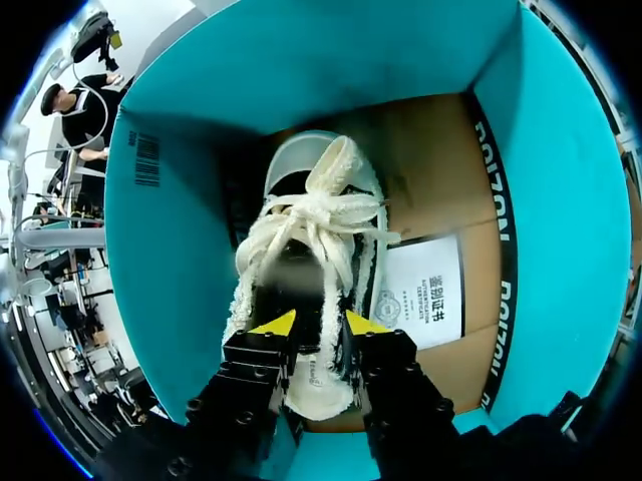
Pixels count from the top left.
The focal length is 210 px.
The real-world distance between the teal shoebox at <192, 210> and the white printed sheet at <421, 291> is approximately 8.4 inches.
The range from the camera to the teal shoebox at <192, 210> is 5.7 inches.
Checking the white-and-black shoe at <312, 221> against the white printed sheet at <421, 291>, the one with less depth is the white-and-black shoe.
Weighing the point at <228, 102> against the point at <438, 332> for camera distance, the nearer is the point at <228, 102>.
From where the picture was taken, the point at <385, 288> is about 7.5 inches away.
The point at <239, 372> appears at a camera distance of 2.7 inches.
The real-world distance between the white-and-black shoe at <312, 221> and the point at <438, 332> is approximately 6.8 inches.
